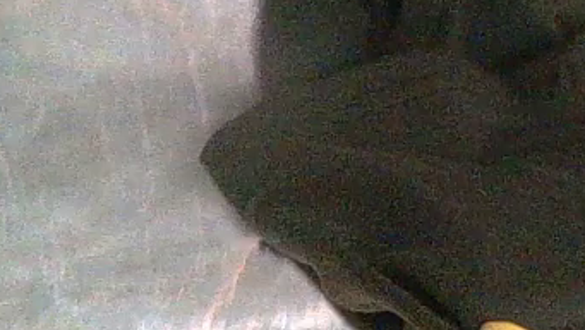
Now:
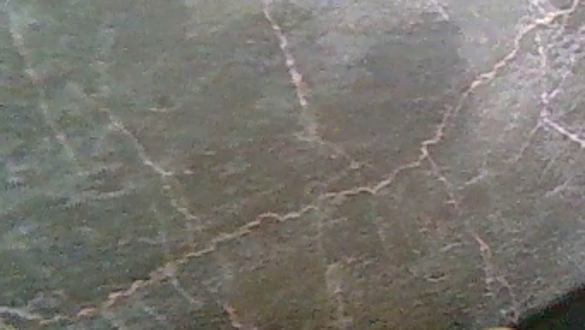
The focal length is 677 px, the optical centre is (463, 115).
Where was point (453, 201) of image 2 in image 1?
out of view
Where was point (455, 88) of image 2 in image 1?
out of view
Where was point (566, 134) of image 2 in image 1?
out of view
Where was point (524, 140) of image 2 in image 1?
out of view
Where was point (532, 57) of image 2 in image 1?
out of view
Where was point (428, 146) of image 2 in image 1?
out of view
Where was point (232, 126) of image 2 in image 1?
out of view
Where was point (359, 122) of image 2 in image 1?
out of view
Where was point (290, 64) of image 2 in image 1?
out of view
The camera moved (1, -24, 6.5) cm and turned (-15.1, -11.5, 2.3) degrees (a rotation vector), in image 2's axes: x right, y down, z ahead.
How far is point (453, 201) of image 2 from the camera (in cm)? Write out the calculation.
Same point in image 1: out of view, so can't triangulate
Depth by eye ≈ 8.5 cm
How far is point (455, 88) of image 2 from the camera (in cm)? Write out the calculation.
Same point in image 1: out of view, so can't triangulate
Depth by eye ≈ 8.0 cm
